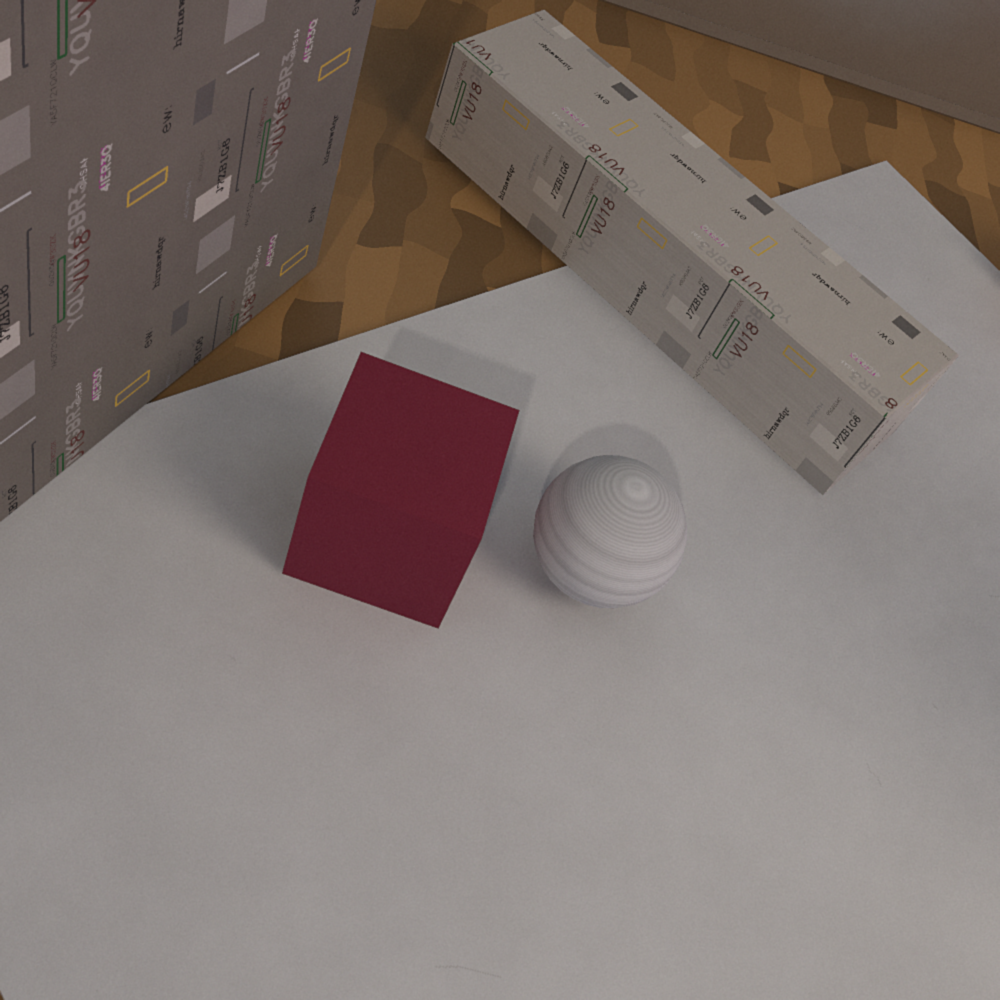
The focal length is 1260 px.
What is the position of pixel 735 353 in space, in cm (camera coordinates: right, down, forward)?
(7.7, -4.8, 41.0)

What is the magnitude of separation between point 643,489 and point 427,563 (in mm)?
62

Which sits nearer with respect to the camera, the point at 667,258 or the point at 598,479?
the point at 598,479

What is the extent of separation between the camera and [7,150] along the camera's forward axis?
23.8 cm

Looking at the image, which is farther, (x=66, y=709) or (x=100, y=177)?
(x=66, y=709)

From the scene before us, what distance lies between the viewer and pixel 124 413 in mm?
351

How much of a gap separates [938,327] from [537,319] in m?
0.166

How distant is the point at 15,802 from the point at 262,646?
0.230ft

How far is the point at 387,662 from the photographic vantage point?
1.096ft

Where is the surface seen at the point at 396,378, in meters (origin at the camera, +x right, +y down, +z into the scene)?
(-0.027, -0.032, 0.332)

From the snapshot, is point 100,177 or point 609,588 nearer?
point 100,177

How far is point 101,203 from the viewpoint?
0.277 meters

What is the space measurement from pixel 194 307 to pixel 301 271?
6.0cm

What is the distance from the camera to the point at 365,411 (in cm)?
32.2

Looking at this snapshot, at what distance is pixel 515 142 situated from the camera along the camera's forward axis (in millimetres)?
433

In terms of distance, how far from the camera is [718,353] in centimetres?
41.5

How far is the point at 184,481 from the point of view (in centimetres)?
34.9

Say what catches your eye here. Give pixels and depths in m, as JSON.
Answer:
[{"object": "box", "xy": [685, 246], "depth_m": 0.403}]
